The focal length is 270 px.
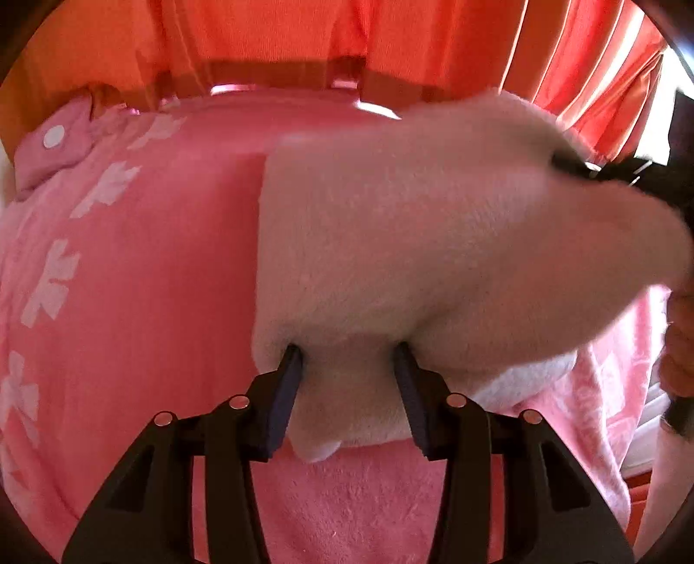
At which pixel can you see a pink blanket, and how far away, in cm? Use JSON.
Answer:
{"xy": [143, 304], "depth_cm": 16.3}

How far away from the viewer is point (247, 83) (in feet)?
1.21

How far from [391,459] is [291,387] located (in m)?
0.10

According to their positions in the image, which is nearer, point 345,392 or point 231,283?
point 345,392

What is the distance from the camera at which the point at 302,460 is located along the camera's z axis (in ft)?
0.43

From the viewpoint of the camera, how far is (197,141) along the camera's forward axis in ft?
0.91

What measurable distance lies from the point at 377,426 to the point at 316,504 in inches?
2.72

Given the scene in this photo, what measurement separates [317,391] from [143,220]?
0.23 metres

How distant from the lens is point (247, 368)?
15.8 cm

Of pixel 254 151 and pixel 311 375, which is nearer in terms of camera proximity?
pixel 311 375

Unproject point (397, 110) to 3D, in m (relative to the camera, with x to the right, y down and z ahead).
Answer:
(0.092, -0.317, 0.407)

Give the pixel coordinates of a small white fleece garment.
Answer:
[413, 244]

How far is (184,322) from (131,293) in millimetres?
64

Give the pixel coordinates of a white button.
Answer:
(54,136)

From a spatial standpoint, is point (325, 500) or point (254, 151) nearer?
point (325, 500)

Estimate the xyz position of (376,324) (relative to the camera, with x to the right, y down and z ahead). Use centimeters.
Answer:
(1.3, 1.8, 11.4)

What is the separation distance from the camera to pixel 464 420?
0.07 meters

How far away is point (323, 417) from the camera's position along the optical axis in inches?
4.72

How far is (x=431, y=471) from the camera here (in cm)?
13.8

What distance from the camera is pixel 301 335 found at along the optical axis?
0.386ft
